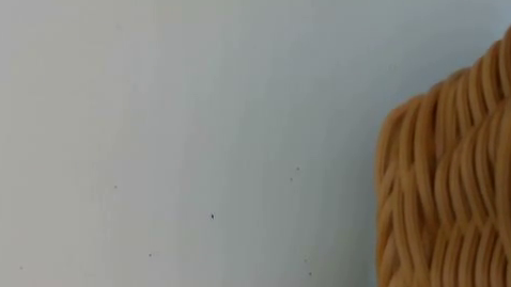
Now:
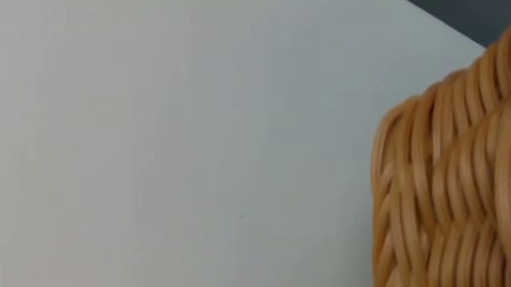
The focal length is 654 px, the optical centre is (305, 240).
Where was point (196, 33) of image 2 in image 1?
out of view
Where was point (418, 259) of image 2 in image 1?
moved
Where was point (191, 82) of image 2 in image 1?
out of view
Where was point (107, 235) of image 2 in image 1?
out of view
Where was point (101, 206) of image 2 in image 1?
out of view
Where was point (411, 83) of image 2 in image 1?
out of view
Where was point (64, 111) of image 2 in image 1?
out of view
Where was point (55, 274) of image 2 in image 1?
out of view
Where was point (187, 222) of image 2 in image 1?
out of view
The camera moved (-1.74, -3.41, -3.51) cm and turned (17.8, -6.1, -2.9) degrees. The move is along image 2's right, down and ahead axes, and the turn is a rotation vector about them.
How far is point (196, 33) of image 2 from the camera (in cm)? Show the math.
Same point in image 1: out of view, so can't triangulate
Estimated depth ≈ 25.4 cm
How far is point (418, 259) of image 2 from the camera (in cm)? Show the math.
Same point in image 1: it moved, so can't triangulate
Estimated depth ≈ 14.7 cm
